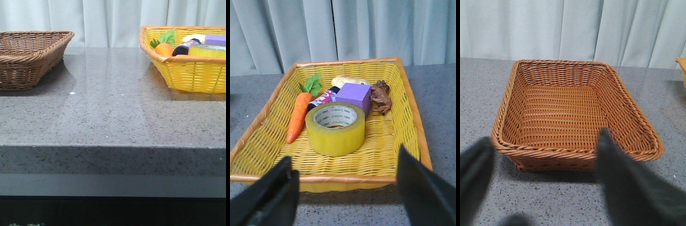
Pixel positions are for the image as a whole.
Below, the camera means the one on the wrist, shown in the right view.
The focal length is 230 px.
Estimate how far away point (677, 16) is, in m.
0.70
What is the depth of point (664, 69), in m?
0.78
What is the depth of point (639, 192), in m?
0.08
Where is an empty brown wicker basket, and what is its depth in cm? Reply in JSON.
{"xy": [512, 96], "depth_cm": 44.1}
